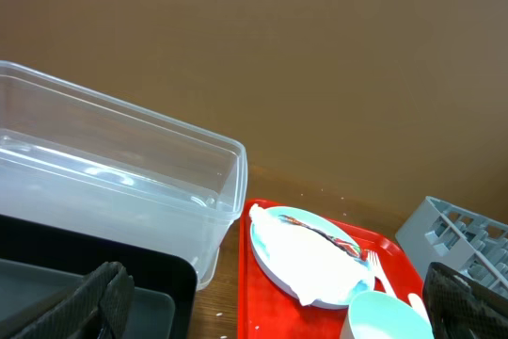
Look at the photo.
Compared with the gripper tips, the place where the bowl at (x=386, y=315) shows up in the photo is lower.
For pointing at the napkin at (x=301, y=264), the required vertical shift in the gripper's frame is down.
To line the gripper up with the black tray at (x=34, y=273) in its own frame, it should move 21.0 centimetres left and 12.2 centimetres down.
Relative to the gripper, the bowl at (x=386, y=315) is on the right.
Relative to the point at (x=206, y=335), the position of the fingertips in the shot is higher.
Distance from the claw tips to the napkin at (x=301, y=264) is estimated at 29.0 centimetres.
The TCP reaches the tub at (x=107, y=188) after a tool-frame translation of 13.8 centimetres left, 5.0 centimetres down and 14.4 centimetres forward.
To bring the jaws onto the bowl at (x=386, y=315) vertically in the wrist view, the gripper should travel 23.2 centimetres down.
